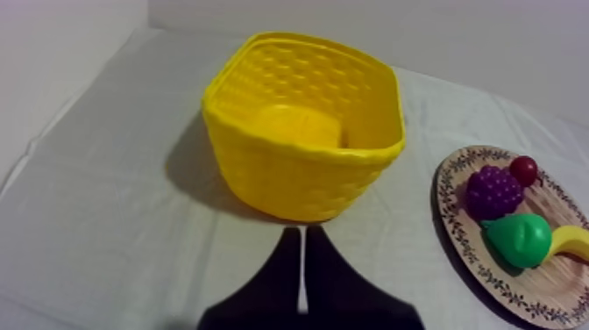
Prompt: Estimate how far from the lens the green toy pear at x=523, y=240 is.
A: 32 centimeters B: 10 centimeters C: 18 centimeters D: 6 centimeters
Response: A

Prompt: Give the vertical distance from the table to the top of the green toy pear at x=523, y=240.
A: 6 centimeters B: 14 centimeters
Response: A

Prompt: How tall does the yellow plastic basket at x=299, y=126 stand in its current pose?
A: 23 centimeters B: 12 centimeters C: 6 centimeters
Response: B

